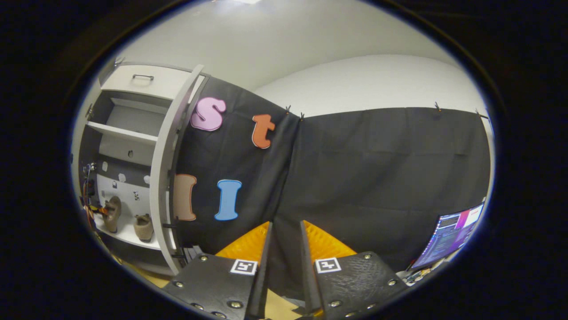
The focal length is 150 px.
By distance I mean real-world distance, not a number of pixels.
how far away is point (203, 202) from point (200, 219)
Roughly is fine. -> My estimate is 13 centimetres.
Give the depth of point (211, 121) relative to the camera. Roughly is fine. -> I'd estimate 72 centimetres.
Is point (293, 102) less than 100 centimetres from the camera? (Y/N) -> N
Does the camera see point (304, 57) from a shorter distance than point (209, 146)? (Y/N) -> N
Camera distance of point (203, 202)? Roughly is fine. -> The depth is 72 centimetres.
